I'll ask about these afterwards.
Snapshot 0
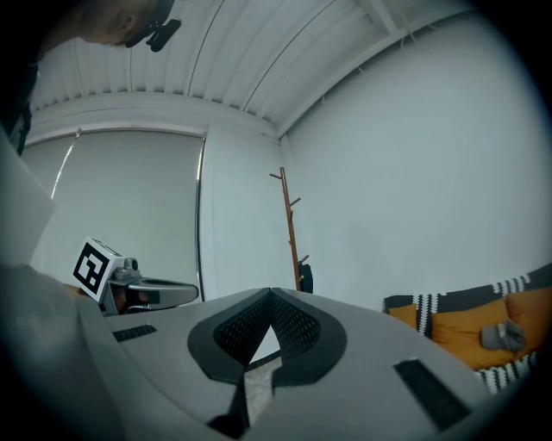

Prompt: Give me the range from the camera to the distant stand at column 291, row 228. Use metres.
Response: 0.81 m.

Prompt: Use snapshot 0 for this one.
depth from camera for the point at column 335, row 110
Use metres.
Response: 1.05 m.

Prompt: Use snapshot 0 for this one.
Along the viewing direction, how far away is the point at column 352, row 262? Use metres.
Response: 0.98 m.

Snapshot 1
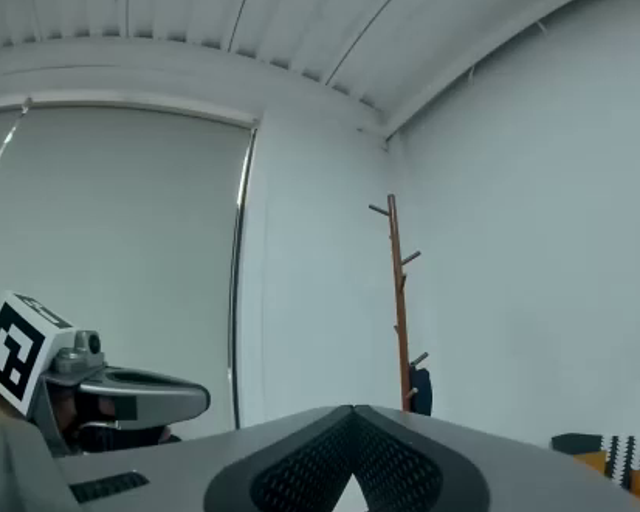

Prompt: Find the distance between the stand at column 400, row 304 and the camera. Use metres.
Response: 0.78 m.

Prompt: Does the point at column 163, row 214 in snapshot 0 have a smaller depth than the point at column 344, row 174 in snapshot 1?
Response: Yep.

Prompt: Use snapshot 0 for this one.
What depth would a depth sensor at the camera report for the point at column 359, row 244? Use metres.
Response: 0.95 m.

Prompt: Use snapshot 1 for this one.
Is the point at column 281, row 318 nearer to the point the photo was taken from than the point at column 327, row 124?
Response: Yep.

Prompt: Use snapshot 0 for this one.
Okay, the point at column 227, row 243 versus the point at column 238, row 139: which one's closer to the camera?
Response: The point at column 227, row 243.

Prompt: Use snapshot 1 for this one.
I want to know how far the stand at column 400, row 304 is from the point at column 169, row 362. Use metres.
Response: 1.04 m.

